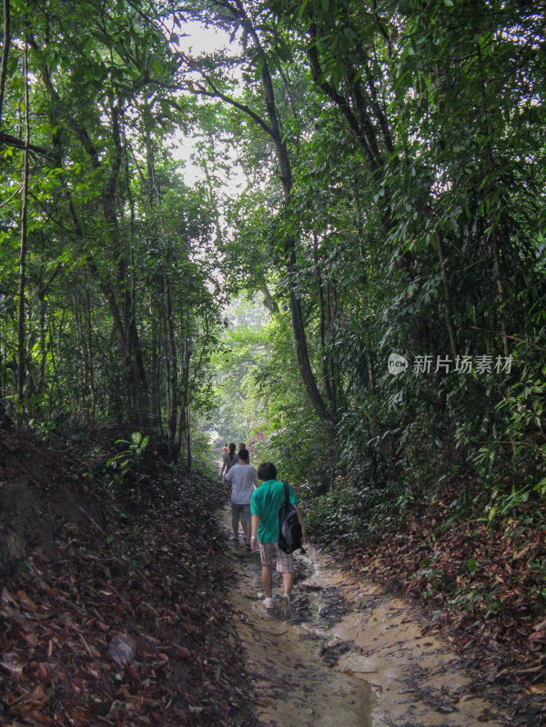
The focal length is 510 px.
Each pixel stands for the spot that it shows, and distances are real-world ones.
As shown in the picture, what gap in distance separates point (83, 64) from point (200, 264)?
10.0 metres

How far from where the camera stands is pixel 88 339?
8.24m

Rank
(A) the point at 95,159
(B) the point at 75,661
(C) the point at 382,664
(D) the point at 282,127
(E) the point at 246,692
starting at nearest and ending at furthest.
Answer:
(B) the point at 75,661 → (E) the point at 246,692 → (C) the point at 382,664 → (A) the point at 95,159 → (D) the point at 282,127

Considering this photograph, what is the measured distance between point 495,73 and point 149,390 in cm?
1047

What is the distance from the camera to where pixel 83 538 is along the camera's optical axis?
4691 millimetres

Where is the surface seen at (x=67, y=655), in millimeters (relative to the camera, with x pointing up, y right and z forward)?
(-1751, -1228, 3062)

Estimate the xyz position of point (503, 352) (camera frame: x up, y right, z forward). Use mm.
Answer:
(130, 2642, 5859)

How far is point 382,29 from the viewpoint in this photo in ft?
16.8

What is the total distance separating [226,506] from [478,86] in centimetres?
1297

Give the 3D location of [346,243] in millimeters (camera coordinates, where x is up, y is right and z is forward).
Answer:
(2217, 1357, 9477)

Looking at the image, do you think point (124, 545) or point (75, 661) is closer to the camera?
point (75, 661)

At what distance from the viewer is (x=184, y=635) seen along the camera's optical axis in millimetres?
4398

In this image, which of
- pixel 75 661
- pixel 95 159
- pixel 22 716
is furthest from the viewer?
pixel 95 159

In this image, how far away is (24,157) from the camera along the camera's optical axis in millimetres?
5508

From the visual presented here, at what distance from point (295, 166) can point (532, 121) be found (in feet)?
31.7

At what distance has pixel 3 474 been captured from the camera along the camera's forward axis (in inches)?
171

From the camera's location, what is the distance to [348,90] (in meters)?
7.62

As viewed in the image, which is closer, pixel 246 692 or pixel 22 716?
pixel 22 716

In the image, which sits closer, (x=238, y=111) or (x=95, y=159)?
(x=95, y=159)

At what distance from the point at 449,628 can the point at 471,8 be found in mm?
5521

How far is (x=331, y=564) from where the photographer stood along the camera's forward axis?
8211 millimetres

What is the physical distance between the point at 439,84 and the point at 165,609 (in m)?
6.62

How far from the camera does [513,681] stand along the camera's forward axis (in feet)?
12.6
